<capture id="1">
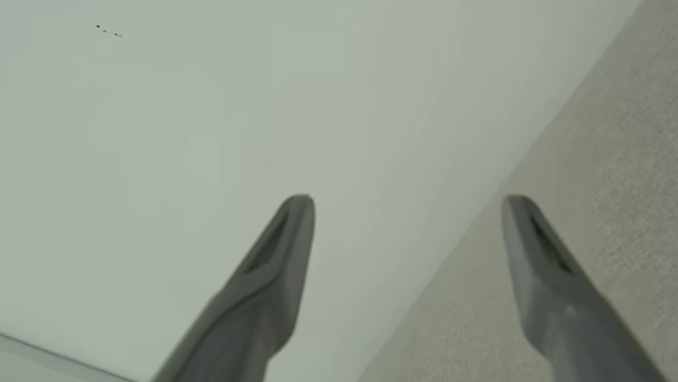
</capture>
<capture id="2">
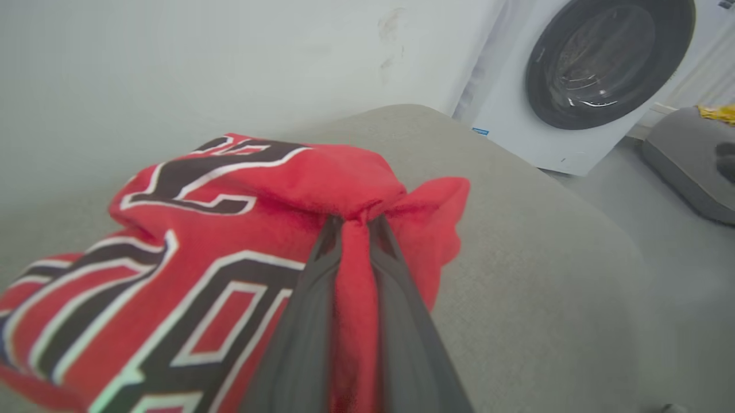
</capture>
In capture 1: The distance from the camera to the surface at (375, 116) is 64.1 cm.
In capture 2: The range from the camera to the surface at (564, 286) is 31.5 cm.
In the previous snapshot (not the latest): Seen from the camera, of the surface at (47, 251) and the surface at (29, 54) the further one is the surface at (47, 251).
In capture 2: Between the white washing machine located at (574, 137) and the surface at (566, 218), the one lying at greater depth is the white washing machine located at (574, 137).
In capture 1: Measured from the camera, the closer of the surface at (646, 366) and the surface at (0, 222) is the surface at (646, 366).
